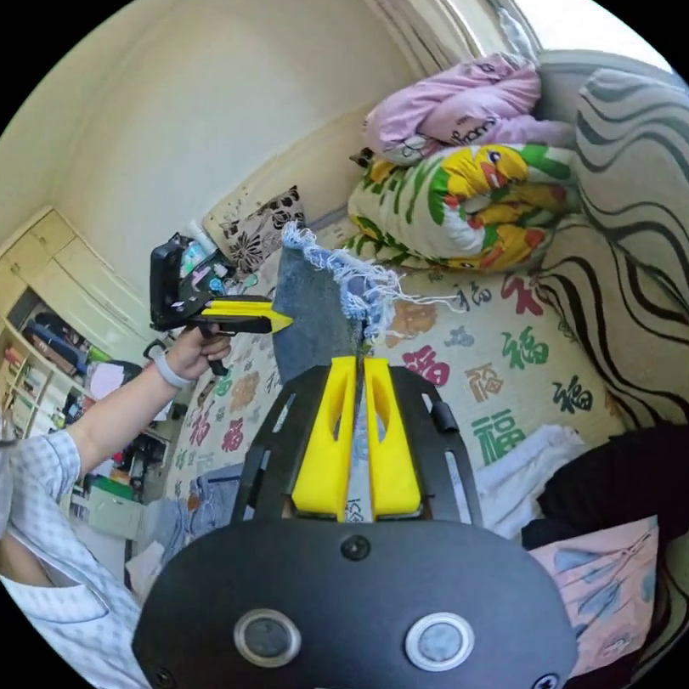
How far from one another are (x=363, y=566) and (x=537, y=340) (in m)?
0.575

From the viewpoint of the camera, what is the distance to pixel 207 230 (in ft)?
5.542

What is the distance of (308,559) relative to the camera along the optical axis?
0.128 ft

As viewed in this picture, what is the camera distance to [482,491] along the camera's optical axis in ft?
0.956

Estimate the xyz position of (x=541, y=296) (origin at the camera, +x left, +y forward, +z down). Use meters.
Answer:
(-0.491, 0.468, -0.130)

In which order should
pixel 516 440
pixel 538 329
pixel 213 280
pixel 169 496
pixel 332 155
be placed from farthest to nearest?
pixel 213 280 > pixel 332 155 > pixel 169 496 > pixel 538 329 > pixel 516 440

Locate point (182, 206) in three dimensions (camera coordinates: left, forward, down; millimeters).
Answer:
(1416, 1623, -1213)

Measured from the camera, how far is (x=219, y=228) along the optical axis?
165.2 centimetres

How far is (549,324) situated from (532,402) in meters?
0.201

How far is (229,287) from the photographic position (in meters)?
1.701

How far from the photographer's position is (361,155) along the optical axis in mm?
1188

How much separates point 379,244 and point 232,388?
0.844 meters

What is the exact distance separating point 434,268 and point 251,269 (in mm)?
1301

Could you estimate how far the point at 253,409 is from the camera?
77.5cm

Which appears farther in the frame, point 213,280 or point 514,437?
point 213,280

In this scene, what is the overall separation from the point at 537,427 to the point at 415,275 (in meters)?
0.588

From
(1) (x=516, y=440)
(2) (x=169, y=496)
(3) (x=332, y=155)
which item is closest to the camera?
(1) (x=516, y=440)

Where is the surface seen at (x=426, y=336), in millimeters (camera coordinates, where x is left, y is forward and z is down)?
(-211, 589, -22)

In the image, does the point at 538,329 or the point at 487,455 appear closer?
the point at 487,455

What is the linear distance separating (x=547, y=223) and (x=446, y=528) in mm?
750

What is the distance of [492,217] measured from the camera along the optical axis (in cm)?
48.2

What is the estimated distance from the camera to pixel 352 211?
0.933 meters

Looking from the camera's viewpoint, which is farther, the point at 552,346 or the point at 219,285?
the point at 219,285
